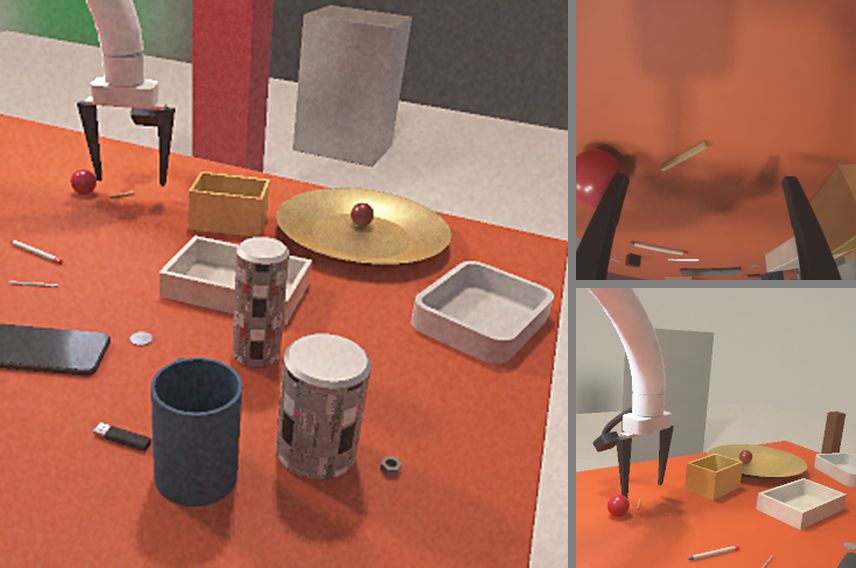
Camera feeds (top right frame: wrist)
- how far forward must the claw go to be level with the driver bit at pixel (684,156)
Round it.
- Roughly 2 cm ahead of the tips.
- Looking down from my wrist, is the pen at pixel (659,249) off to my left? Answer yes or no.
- yes
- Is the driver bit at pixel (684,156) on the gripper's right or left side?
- The driver bit at pixel (684,156)? left.
